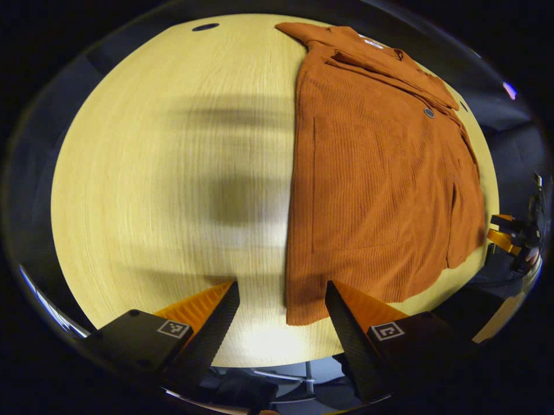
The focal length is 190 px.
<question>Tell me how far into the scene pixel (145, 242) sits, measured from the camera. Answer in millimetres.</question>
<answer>116 millimeters.</answer>
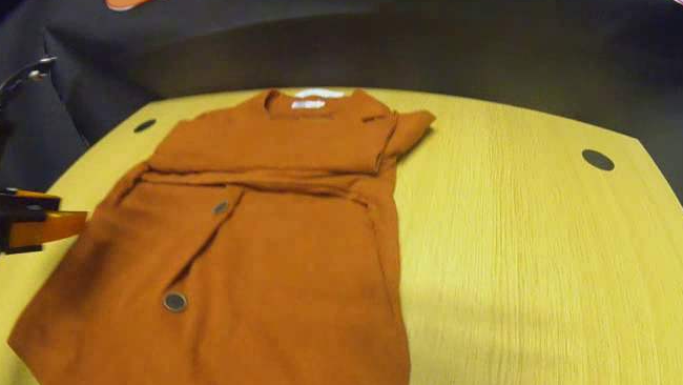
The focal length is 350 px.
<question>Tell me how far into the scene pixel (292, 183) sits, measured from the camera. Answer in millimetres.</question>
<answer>362 millimeters.</answer>
